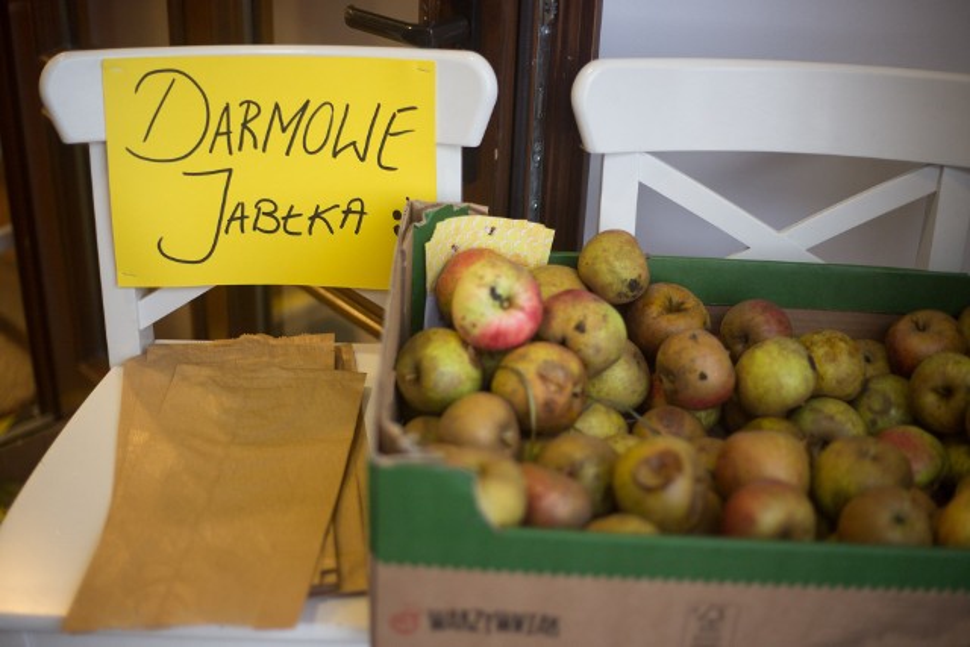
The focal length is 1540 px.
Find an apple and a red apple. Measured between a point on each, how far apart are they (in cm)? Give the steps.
Apple: pixel (855, 471), depth ≈ 111.2 cm
Red apple: pixel (543, 387), depth ≈ 116.3 cm
Difference across the image ≈ 23.1 cm
Depth difference = 116.3 − 111.2 = 5.1 cm
Distance = √(difference across the image² + depth difference²) = √(23.1² + 5.1²) = 23.7 cm
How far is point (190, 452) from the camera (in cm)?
127.1
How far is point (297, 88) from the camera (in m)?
1.366
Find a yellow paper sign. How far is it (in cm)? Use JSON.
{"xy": [264, 165], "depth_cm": 138.1}
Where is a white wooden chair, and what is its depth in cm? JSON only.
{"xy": [87, 128], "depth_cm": 135.6}
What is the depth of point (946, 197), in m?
1.461
